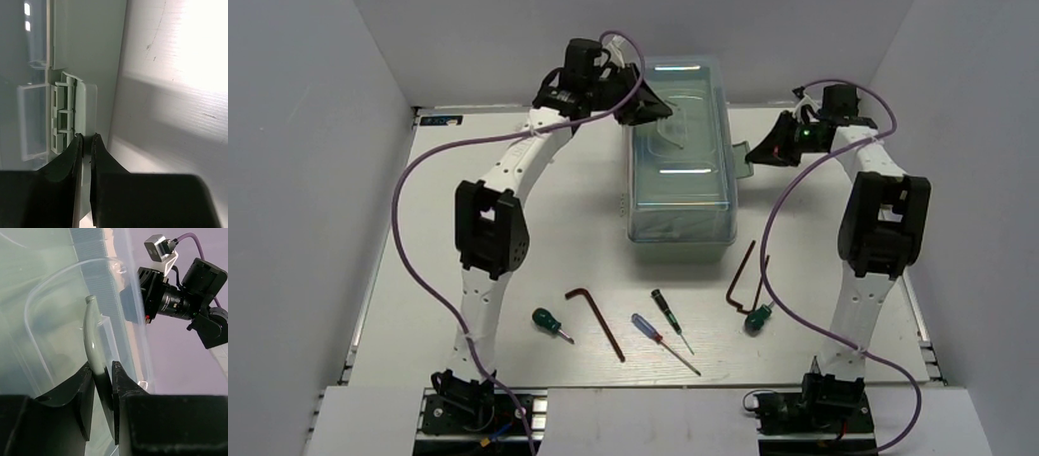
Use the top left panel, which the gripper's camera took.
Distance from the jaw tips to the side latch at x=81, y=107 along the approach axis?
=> 1.2 cm.
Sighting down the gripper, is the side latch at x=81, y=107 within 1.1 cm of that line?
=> No.
